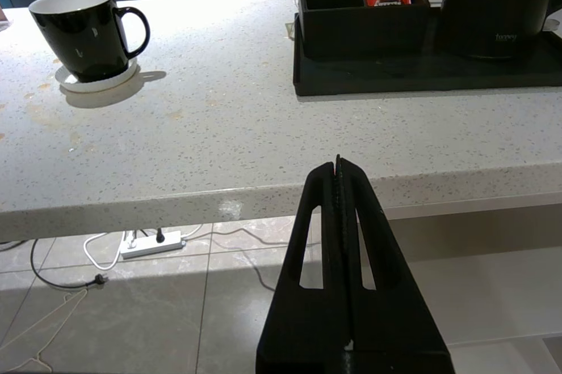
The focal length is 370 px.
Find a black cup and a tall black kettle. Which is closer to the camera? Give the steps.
Black cup: at (78, 15), depth ≈ 39.2 cm
Tall black kettle: at (494, 12), depth ≈ 43.3 cm
Comparison: 39.2 < 43.3
Closer: black cup
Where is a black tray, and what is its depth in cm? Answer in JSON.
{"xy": [555, 67], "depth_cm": 44.1}
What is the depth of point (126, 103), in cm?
41.3
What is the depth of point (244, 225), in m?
1.395
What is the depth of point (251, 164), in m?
0.333
